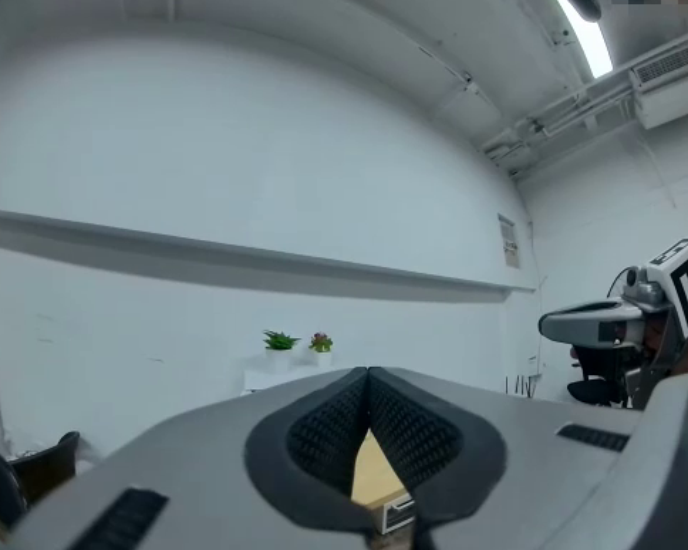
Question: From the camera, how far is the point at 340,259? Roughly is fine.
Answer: Around 3 feet.

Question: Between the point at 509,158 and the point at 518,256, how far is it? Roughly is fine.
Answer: I'd say 4 feet.

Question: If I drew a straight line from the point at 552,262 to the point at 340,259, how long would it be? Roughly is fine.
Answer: Best guess: 9 feet.

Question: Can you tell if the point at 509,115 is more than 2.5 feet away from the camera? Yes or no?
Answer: Yes

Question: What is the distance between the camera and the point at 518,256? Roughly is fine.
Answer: 6 feet from the camera.

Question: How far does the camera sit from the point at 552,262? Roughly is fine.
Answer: 6 feet, roughly.

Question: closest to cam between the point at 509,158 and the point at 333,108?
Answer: Pretty sure it's the point at 333,108.

